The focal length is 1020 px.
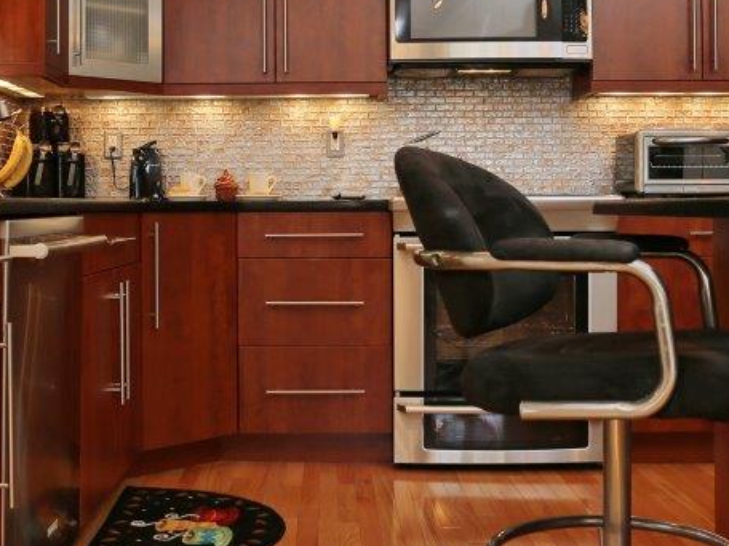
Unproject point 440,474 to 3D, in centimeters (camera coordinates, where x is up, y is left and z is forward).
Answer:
(-67, -26, 344)

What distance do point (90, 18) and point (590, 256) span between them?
2779 millimetres

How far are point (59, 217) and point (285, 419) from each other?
5.08ft

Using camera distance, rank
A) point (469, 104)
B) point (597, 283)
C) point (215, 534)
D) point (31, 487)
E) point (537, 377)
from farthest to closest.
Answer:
point (469, 104) → point (597, 283) → point (215, 534) → point (31, 487) → point (537, 377)

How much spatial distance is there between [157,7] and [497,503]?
2.23 m

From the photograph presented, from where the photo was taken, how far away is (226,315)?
3618 millimetres

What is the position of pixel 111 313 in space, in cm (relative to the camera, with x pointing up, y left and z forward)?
(-12, 74, 302)

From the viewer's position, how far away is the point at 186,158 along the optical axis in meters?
4.25

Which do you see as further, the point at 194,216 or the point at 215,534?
the point at 194,216

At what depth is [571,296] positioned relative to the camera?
347 centimetres

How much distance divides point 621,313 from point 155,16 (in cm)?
206

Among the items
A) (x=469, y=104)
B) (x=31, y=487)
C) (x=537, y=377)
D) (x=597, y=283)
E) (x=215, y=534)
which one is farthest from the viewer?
(x=469, y=104)

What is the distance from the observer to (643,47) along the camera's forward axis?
12.7 ft

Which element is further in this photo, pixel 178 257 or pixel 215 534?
pixel 178 257

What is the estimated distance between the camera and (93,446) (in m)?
2.78

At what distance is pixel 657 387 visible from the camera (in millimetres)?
1521

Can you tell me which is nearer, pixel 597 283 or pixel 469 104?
pixel 597 283

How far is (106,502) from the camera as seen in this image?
302cm

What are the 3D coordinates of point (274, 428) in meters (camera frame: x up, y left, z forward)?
(-0.54, 0.31, 3.63)

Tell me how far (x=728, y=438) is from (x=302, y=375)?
1.71 metres

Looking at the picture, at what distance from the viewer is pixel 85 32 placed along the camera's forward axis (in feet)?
12.1

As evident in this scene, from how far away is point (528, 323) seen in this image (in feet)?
11.5

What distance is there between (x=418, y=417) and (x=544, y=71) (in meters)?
1.47
